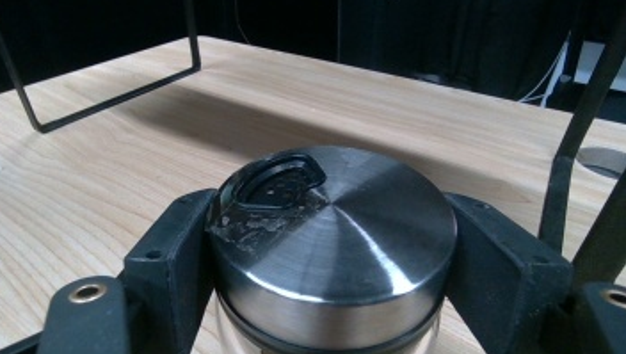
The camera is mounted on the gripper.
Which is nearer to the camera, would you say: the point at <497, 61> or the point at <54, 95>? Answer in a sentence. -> It looks like the point at <54, 95> is nearer.
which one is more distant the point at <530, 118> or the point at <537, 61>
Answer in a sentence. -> The point at <537, 61> is deeper.
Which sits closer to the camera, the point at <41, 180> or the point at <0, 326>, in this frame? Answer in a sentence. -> I'd say the point at <0, 326>.
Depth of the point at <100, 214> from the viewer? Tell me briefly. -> 190 mm.
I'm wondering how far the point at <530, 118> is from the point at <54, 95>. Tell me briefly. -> Somewhere around 373 mm.
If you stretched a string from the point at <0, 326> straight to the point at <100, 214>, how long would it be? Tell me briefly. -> Straight line: 66 mm.
